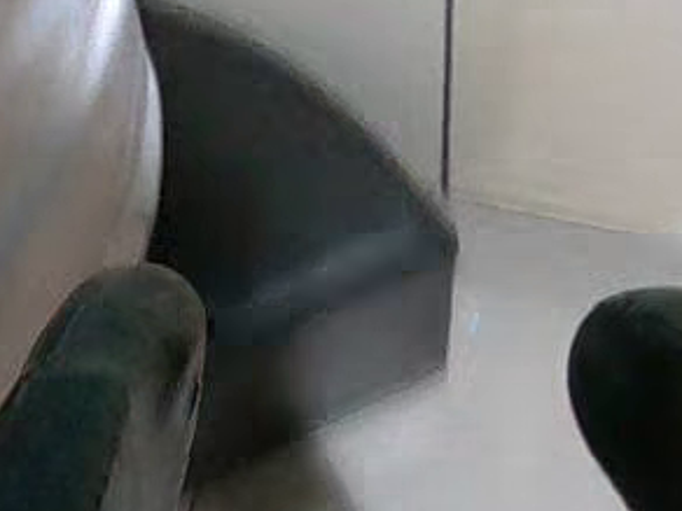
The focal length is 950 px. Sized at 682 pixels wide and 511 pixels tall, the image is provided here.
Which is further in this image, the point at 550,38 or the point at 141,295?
the point at 550,38

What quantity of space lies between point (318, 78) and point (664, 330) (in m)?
0.590

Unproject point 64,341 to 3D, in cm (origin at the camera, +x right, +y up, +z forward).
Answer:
(-2.4, -0.8, 8.1)

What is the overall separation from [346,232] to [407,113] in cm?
16.9

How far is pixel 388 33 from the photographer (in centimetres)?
59.3

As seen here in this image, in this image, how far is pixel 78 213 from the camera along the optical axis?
0.415m

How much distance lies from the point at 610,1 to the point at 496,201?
26.7cm

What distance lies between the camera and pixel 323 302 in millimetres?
544

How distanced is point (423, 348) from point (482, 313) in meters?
0.123

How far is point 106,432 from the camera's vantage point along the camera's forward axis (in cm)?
6.7

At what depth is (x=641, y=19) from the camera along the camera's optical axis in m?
0.513

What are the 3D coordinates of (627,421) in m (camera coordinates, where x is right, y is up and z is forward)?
(0.028, -0.017, 0.093)

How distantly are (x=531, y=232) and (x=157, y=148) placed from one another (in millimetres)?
397

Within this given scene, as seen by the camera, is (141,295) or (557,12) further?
(557,12)

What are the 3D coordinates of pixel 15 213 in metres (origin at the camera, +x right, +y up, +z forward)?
(-0.124, 0.016, 0.355)

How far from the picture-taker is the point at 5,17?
0.981ft

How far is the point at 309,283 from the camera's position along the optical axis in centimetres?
53.2

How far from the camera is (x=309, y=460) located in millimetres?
785

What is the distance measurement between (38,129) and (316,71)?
1.104 feet

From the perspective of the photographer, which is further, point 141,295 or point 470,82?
point 470,82

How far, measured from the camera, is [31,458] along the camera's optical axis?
0.211ft
